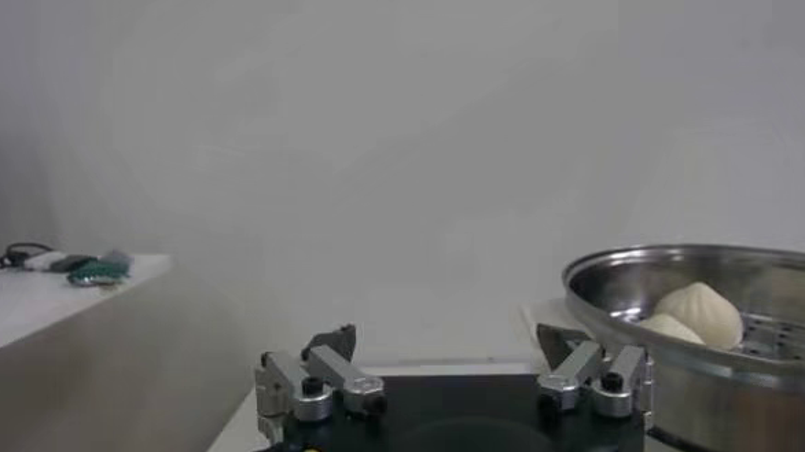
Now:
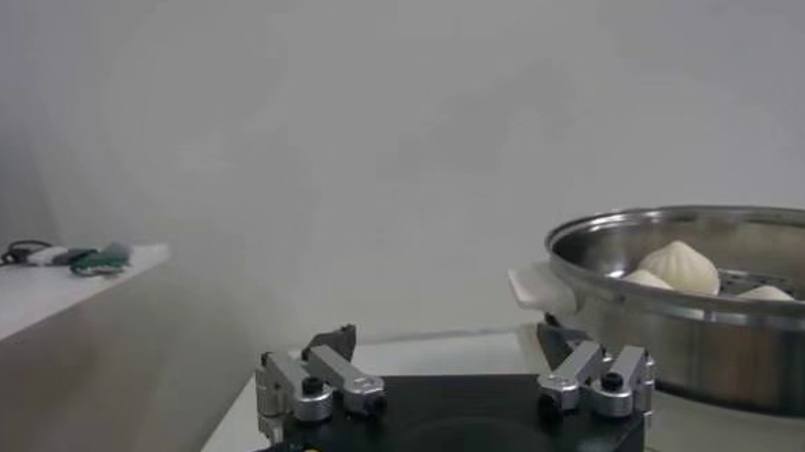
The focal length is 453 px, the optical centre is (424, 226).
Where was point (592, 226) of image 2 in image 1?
[611, 260]
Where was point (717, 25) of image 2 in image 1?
[744, 59]
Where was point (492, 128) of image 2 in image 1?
[508, 152]
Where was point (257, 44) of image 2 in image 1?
[274, 57]
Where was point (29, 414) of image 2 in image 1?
[20, 419]
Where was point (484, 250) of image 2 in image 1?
[493, 277]
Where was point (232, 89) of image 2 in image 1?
[247, 101]
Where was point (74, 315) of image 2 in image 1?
[73, 320]
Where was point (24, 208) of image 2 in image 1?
[31, 209]
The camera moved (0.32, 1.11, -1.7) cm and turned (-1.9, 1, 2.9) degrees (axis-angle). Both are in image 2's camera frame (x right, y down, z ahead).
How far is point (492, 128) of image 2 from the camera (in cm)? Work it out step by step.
In image 1: (508, 152)
Lens distortion: small
Corrected for the turn = (508, 152) rotated by (1.9, -1, -2.9) degrees = (496, 133)
Shift in y = 133 - 128 = 5 px, too small to triangulate
Depth by eye: about 66.6 cm
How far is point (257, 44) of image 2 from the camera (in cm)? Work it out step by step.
In image 1: (274, 57)
Lens distortion: small
Corrected for the turn = (274, 57) rotated by (1.9, -1, -2.9) degrees = (254, 47)
Shift in x = 254 - 257 = -3 px, too small to triangulate
Depth by eye: about 63.6 cm
